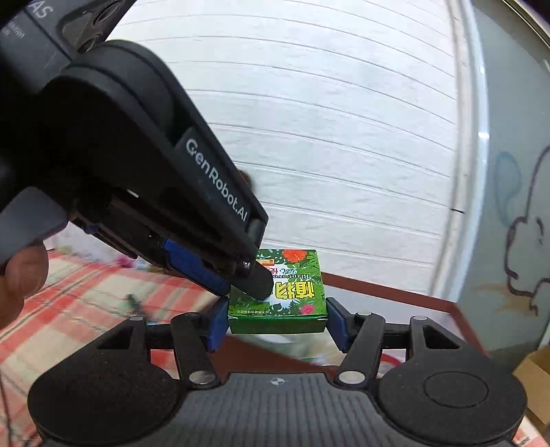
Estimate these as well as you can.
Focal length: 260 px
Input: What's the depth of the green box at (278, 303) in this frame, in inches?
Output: About 5.0 inches.
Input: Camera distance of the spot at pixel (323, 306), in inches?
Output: About 4.9 inches.
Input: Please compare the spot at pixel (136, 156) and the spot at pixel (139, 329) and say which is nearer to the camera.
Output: The spot at pixel (136, 156).
